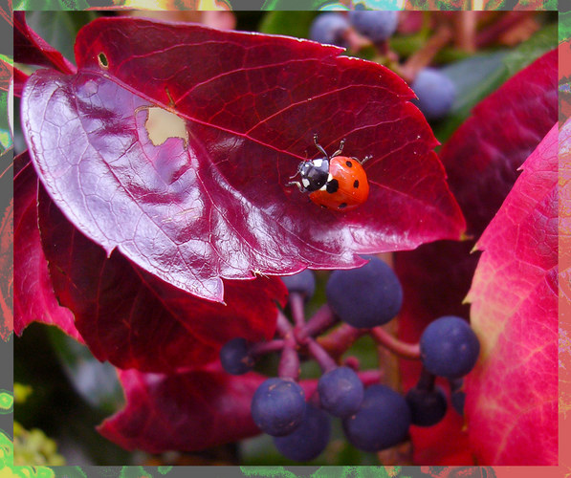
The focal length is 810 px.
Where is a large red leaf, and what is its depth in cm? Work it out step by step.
Pixel: (229, 152)
Endpoints: (22, 114), (447, 186)
Size in the image = √((447 - 22)² + (186 - 114)²) = 431 px
True size ≈ 4.0 cm
Depth = focal length × true size / size in the image = 810 × 4.0 / 431 = 7.5 cm
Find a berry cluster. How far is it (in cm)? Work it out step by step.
Pixel: (346, 380)
Endpoints: (226, 370), (478, 343)
Size in the image = √((478 - 226)² + (370 - 343)²) = 253 px
True size ≈ 2.7 cm
Depth = focal length × true size / size in the image = 810 × 2.7 / 253 = 8.6 cm
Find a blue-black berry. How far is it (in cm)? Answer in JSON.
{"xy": [365, 294], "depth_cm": 8.4}
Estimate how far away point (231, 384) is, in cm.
10.0
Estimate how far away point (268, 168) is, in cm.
7.6
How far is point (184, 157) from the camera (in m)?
0.075
